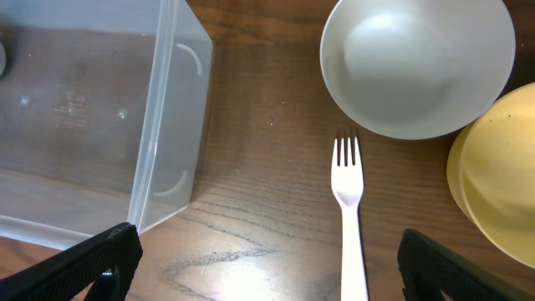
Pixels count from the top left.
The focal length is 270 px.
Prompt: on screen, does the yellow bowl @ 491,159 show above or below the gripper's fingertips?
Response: above

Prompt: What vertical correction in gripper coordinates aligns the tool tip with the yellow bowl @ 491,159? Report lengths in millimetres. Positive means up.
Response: -22

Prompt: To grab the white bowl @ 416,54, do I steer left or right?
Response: right

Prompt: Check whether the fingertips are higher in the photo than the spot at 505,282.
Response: yes

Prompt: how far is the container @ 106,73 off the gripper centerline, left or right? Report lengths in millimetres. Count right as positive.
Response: -159

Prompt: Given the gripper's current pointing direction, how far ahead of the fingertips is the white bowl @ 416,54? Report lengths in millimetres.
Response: 161

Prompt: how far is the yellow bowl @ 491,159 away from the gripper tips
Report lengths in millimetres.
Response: 210

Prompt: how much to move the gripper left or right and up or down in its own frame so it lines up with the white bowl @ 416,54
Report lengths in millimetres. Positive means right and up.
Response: [123, 50]

